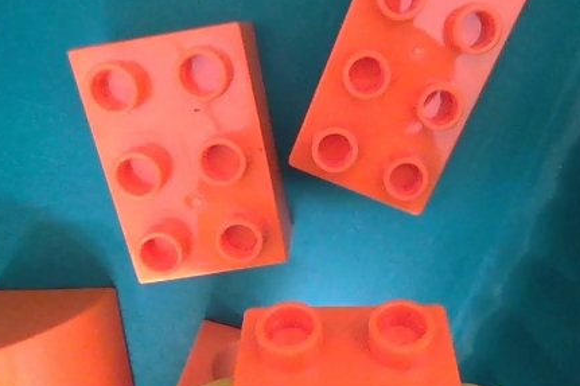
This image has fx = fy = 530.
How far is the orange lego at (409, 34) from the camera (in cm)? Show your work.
Real size: about 3.1 cm
Edges: (348, 10), (492, 67)
Size in pixels = sqrt((492 - 348)^2 + (67 - 10)^2) = 155 px
Distance = focal length * real size / size in pixels = 530 * 3.1 / 155 = 10.6 cm
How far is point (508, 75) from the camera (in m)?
0.116
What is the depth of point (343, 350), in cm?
7.6
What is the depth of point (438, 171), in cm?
11.3
